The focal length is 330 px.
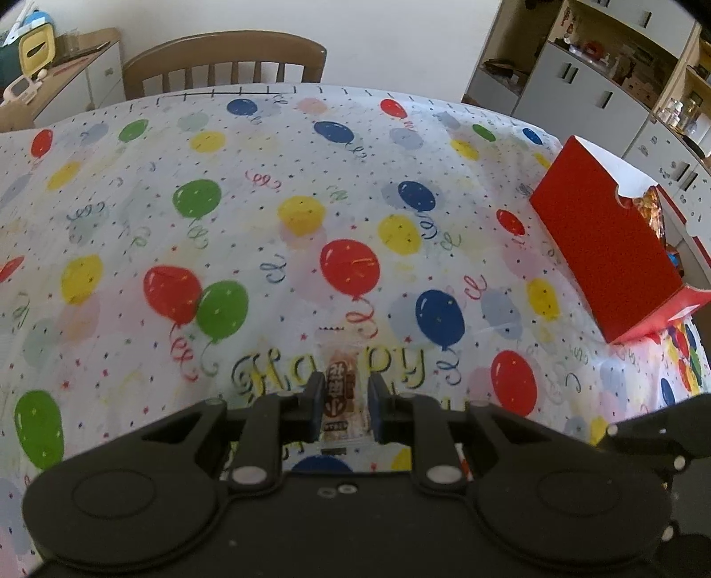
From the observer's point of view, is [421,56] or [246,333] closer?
[246,333]

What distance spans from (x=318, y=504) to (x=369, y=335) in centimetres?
16.0

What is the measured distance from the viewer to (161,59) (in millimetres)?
464

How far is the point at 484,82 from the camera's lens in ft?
7.435

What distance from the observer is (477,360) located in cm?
21.6

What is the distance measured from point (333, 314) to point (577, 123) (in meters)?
2.392

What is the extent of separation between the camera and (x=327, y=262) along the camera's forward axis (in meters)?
0.235

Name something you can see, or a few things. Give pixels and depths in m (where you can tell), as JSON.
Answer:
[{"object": "wooden chair", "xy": [225, 62], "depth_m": 0.547}, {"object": "small clear-wrapped snack bar", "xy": [340, 391]}, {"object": "white balloon-print tablecloth", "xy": [275, 186], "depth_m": 0.272}]

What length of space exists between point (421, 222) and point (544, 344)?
0.486 ft

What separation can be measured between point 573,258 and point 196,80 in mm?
798

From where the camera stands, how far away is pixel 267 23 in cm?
72.6

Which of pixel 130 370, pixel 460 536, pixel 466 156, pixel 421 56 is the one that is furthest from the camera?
pixel 421 56

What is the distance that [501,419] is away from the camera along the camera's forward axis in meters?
0.082

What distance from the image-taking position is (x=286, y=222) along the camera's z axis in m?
0.250

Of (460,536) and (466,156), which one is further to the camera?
(466,156)

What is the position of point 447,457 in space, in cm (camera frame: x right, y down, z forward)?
(2.2, 3.4, 6.5)

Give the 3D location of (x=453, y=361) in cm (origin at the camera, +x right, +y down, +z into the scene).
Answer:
(7.0, 3.9, 21.2)

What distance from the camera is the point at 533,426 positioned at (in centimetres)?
7.5
